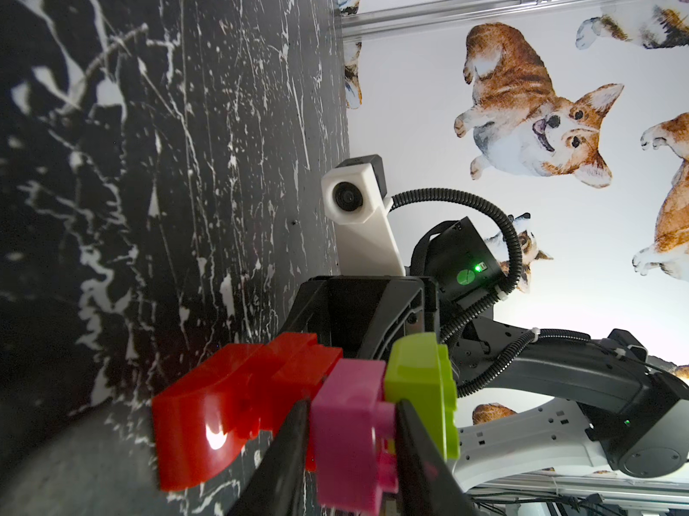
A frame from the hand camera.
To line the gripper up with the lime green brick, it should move 2 cm to the right and 1 cm up.
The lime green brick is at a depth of 9 cm.
